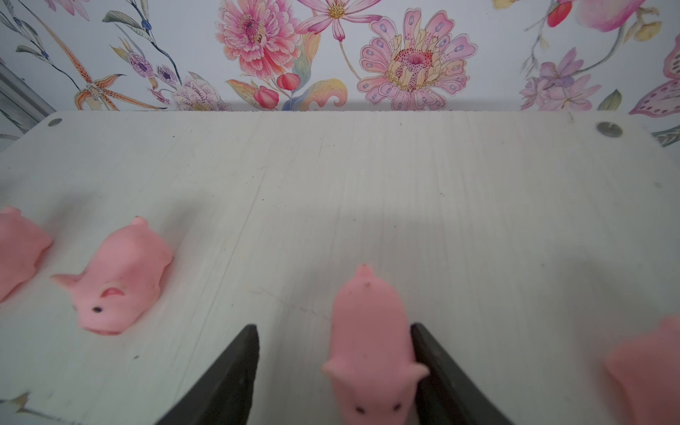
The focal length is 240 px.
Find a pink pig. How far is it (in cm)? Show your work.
Position in the image: (114, 291)
Endpoints: (98, 249), (142, 312)
Apparent size = √((142 - 98)² + (312 - 249)²) = 77 px
True size ≈ 3.4 cm
Distance = focal length × true size / apparent size = 240 × 3.4 / 77 = 10.6 cm
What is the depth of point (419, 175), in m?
0.147
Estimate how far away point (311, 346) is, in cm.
10.2
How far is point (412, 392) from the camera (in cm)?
7.1
